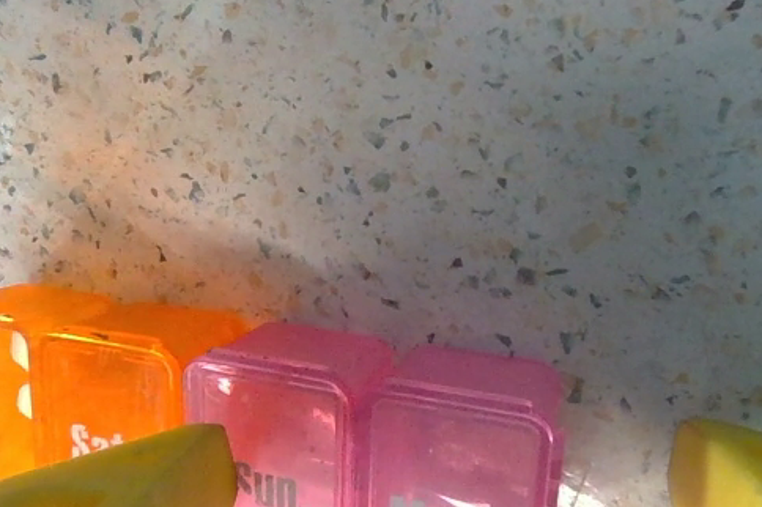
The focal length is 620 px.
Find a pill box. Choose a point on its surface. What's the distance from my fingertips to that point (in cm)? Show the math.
Where the fingertips would meet: at (449, 452), depth ~ 9.3 cm
Pill box: at (463, 452), depth ~ 8.4 cm
Forward = object depth - fingertip depth = 8.4 - 9.3 = -0.9 cm
Right of the fingertips ~ 0.2 cm
Down from the fingertips ~ -0.3 cm
Distance = sqrt(forward**2 + right**2 + down**2) = sqrt((-0.9)**2 + 0.2**2 + (-0.3)**2) = 1.0 cm
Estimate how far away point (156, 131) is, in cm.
11.5
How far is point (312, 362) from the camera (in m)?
0.09
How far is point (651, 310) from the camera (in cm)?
9.7
